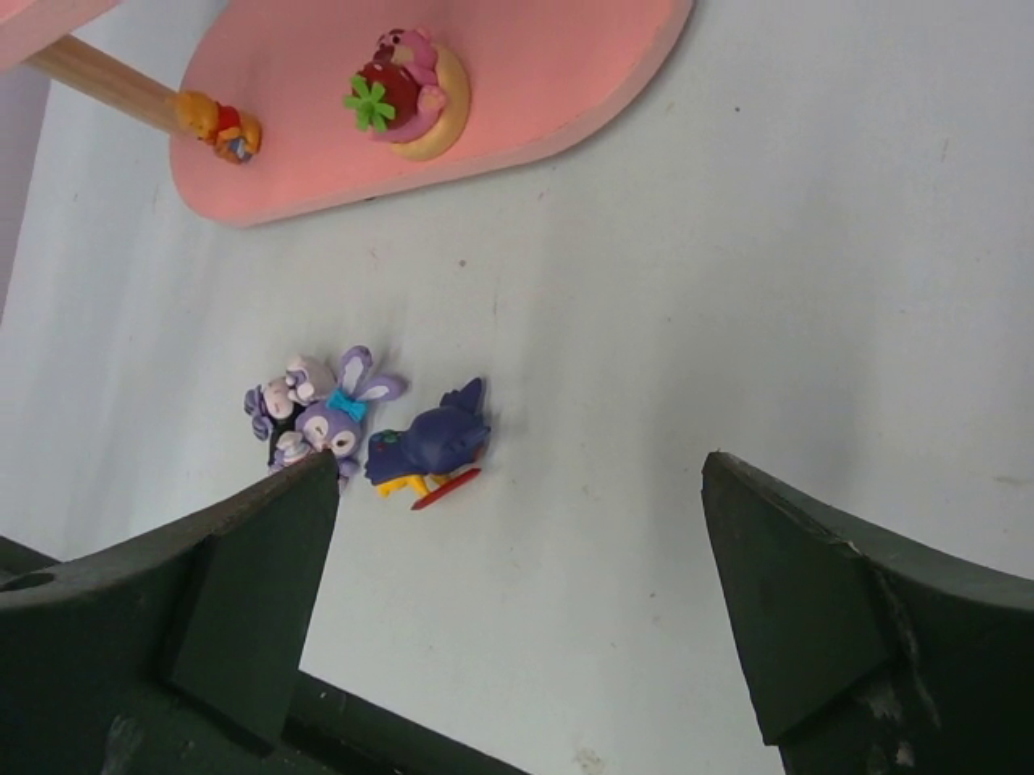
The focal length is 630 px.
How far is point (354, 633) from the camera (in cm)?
35.7
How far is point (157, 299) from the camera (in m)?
0.502
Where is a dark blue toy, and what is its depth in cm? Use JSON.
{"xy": [443, 443], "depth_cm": 30.3}
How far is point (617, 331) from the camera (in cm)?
30.0
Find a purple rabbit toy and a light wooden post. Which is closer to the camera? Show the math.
Purple rabbit toy: at (332, 423), depth ≈ 34.9 cm
Light wooden post: at (70, 60), depth ≈ 38.8 cm
Compare the depths: 34.9 < 38.8
Answer: purple rabbit toy
